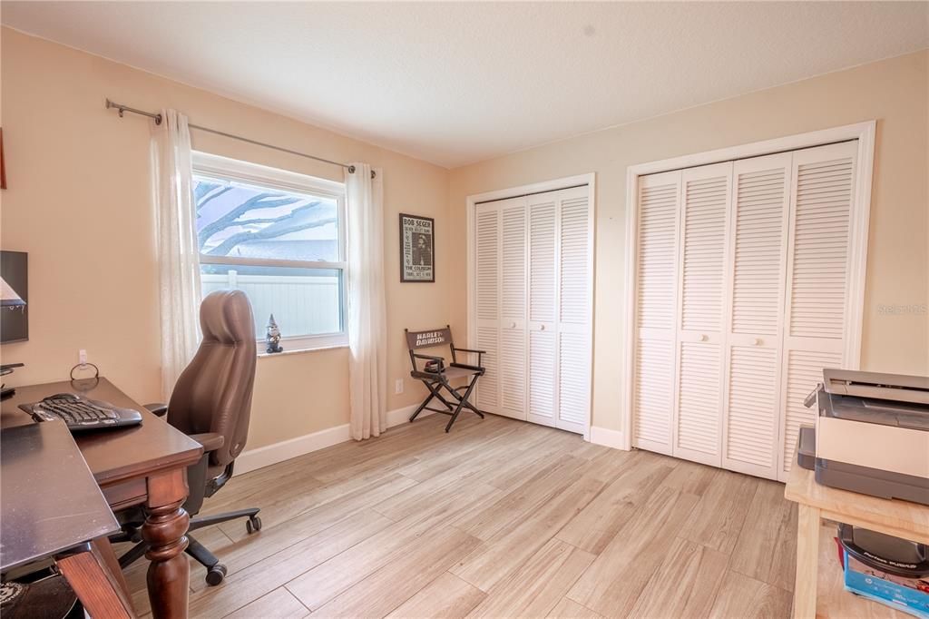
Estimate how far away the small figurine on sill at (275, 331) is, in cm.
286.5
